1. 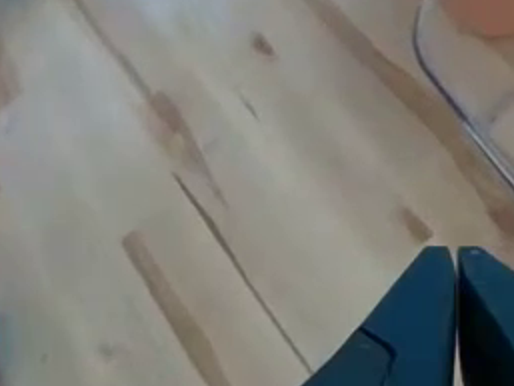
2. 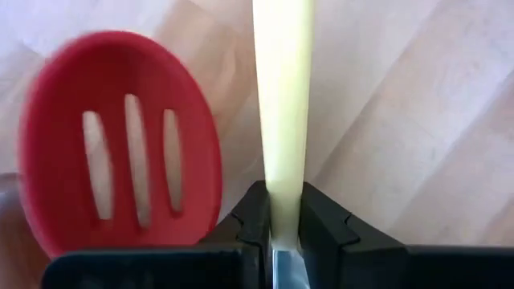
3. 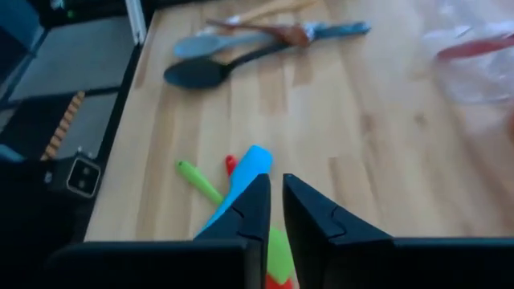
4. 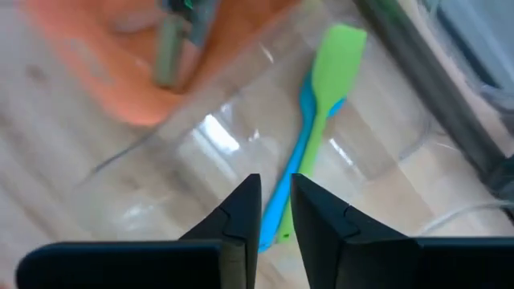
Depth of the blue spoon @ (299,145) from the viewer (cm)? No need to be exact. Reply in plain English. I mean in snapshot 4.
25 cm, roughly.
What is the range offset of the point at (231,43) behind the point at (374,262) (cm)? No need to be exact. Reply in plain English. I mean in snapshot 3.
About 43 cm further away.
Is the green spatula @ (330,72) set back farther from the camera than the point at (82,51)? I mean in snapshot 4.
Nope.
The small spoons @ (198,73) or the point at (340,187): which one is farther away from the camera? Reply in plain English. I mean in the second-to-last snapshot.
The small spoons @ (198,73), by depth.
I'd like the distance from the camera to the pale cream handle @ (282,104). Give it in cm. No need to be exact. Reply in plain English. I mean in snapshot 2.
Estimated at 8 cm.
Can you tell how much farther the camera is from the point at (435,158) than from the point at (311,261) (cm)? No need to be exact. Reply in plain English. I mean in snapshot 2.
Depth difference is 4 cm.
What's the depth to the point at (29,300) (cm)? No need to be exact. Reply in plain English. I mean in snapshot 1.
Somewhere near 39 cm.
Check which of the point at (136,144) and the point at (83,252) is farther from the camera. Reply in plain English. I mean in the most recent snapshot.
The point at (136,144) lies farther out.
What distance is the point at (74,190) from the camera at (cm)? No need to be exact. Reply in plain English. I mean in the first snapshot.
Estimated at 40 cm.
